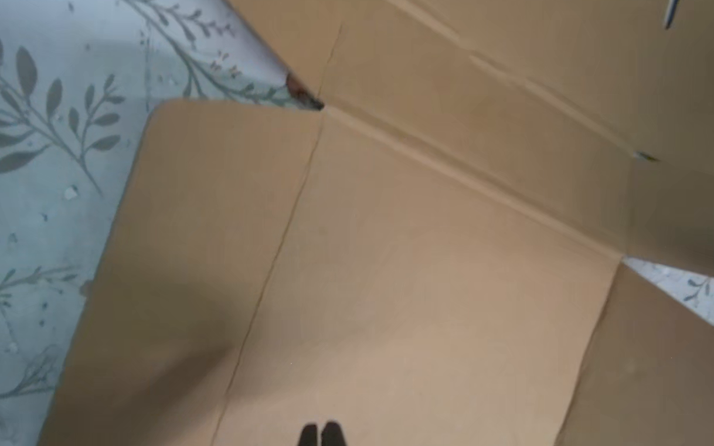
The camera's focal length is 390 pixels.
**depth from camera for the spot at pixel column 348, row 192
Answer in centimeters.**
around 13.1 centimeters

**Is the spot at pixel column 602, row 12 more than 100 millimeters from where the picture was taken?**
yes

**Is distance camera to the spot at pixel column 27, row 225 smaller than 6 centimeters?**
no

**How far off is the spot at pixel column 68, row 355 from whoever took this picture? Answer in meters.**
around 0.106 meters

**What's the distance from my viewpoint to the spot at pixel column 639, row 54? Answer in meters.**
around 0.191 meters

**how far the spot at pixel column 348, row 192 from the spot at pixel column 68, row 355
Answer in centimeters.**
around 9.5 centimeters

